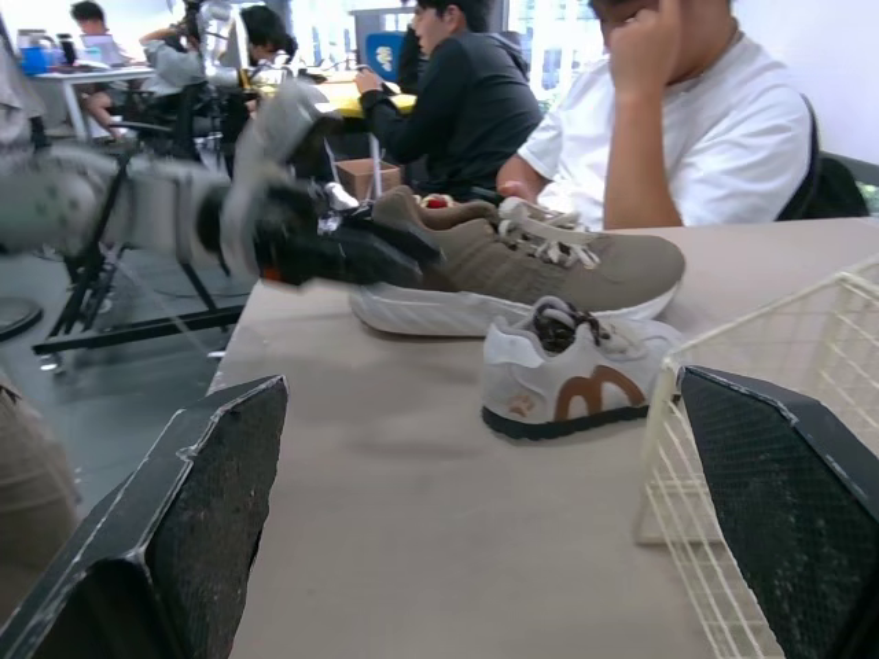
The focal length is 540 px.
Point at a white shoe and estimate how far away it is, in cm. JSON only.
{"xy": [566, 371], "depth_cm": 29.6}
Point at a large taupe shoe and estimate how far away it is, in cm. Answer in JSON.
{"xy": [514, 254], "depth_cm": 41.0}
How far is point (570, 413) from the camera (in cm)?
29.7
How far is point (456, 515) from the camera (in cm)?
27.3
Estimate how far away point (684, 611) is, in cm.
22.4
